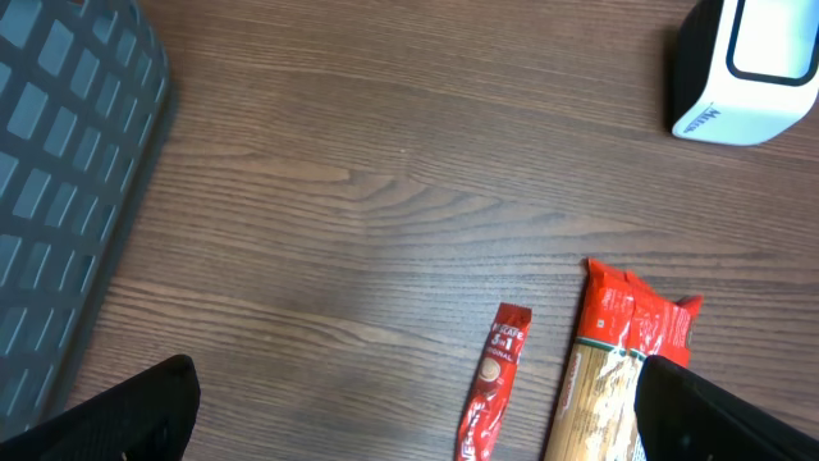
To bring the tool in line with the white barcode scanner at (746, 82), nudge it right.
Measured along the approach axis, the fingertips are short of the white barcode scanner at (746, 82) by 27 centimetres.
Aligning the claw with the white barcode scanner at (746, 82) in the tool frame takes 26 centimetres right and 4 centimetres up.
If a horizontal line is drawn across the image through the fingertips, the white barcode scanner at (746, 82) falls above it.
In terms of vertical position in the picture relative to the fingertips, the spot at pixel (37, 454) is further down.
